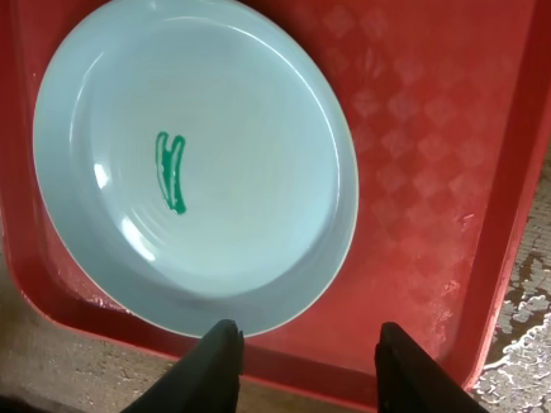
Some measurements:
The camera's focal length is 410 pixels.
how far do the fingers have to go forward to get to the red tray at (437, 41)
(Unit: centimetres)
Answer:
Around 12.8 centimetres forward.
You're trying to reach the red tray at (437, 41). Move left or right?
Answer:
Should be right.
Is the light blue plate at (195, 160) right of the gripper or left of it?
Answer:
The light blue plate at (195, 160)? left.
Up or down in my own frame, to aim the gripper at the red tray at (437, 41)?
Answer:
Move the gripper up.
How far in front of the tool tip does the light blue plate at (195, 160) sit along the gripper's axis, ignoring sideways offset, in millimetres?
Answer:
I'd say 143 millimetres.
